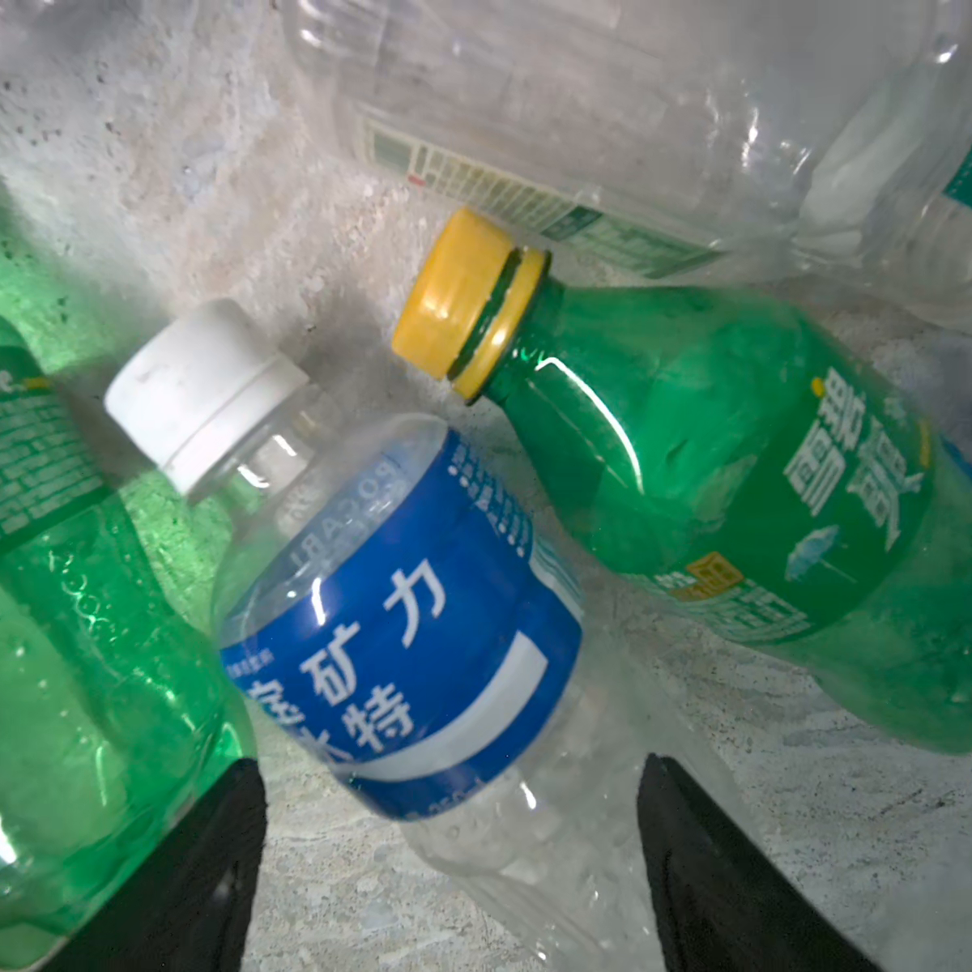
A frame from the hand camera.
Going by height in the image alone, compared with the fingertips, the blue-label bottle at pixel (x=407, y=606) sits higher.
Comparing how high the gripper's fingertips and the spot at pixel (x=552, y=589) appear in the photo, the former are lower.
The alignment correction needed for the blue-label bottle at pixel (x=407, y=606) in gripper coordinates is 5 millimetres left and 33 millimetres up.
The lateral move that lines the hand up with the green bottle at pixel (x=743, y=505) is 52 millimetres right.
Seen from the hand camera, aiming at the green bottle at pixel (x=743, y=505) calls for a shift up.
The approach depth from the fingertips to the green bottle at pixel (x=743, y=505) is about 20 millimetres.
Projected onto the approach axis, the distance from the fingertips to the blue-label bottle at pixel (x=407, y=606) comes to 5 millimetres.
